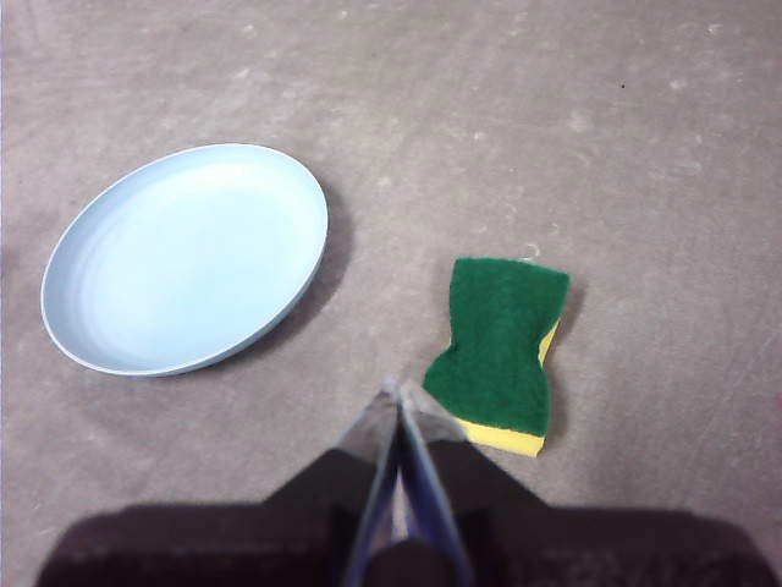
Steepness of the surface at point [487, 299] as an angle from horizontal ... 16°
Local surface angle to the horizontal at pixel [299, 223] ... 26°
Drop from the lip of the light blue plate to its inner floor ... 2.1 cm
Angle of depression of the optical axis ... 54°
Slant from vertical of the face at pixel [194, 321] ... 89°
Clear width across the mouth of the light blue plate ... 19.1 cm
